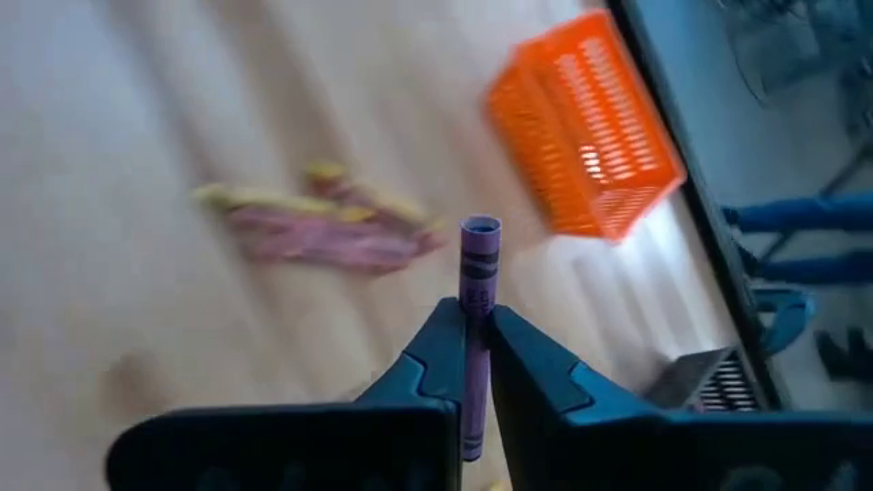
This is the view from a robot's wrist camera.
farther from viewpoint the purple crayon vs the orange basket: The orange basket.
the orange basket span across: 4.6 inches.
the orange basket at pixel (570, 108) ↔ the purple crayon at pixel (480, 227) distance: 12.5 inches.
